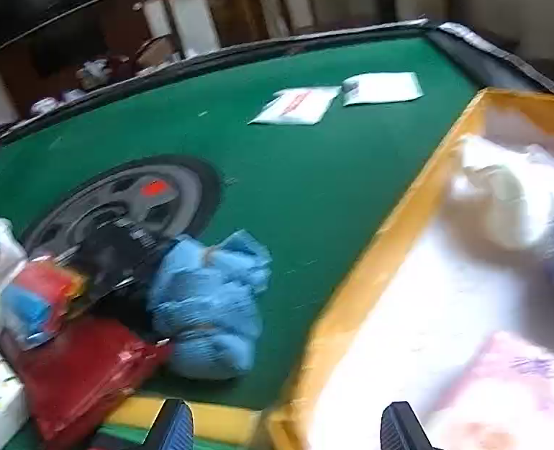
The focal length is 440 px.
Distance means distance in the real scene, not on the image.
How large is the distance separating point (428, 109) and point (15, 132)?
29.73 inches

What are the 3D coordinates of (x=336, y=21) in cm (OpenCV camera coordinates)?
(32.9, -118.6, 236.6)

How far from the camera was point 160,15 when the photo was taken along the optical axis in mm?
2429

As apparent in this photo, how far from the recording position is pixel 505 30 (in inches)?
63.39

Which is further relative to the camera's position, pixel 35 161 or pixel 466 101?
pixel 35 161

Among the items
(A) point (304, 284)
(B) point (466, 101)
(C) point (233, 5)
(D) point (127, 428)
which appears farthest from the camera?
(C) point (233, 5)

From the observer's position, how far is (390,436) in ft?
0.312

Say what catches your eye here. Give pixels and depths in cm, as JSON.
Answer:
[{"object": "pink tissue pack", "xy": [514, 405], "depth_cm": 14.8}, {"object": "yellow-rimmed tray", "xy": [362, 282], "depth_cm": 21.3}, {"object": "fluffy light-blue cloth", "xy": [211, 304], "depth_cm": 22.4}]

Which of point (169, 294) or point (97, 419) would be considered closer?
point (97, 419)

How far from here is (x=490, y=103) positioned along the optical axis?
1.080 feet

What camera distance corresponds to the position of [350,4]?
2.328 meters

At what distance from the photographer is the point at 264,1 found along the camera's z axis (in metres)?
2.259

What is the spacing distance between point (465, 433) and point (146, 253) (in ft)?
0.642

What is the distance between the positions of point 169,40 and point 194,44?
0.159 meters

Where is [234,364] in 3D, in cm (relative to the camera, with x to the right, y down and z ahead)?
(-2.1, 6.9, 21.4)

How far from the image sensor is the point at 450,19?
196.2cm

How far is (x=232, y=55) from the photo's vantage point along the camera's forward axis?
0.730 metres

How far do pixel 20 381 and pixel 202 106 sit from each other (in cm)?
43.9
